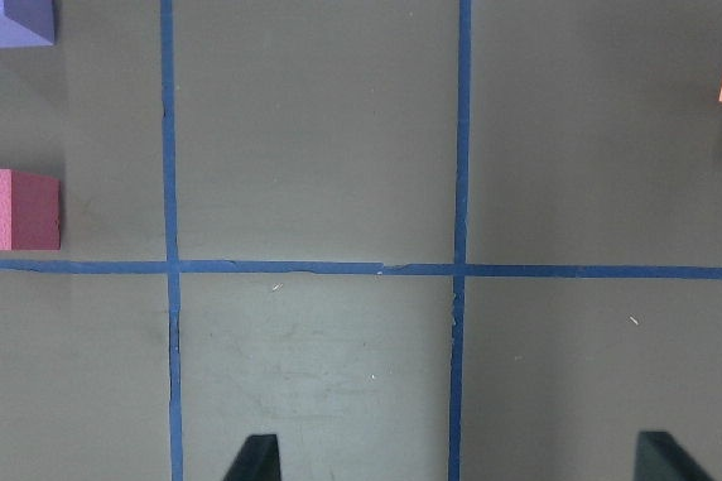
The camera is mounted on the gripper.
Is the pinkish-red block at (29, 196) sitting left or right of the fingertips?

Left, judging by the image.

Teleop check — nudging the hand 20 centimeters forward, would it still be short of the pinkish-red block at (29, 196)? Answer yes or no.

Yes.

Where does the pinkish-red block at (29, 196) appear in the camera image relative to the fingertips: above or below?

The pinkish-red block at (29, 196) appears above the fingertips in the camera image.

